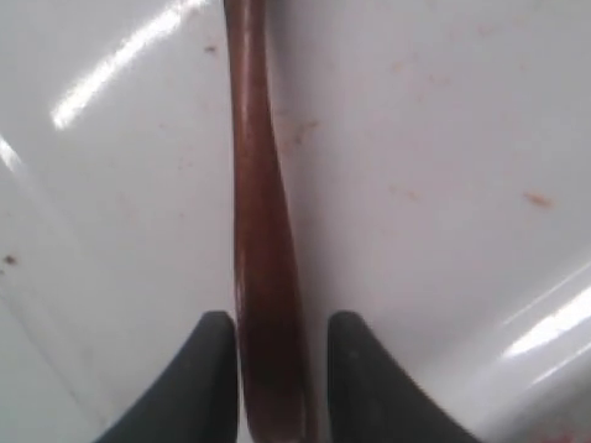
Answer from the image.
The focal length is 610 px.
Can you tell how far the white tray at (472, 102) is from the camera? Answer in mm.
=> It's 135 mm away.
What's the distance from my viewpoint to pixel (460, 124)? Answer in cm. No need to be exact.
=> Close to 14 cm.
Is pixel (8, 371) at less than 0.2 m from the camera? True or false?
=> true
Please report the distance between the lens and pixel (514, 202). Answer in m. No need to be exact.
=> The camera is 0.13 m from pixel (514, 202).
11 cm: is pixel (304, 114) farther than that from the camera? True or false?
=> true
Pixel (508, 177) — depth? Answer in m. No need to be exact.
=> It's roughly 0.13 m from the lens.
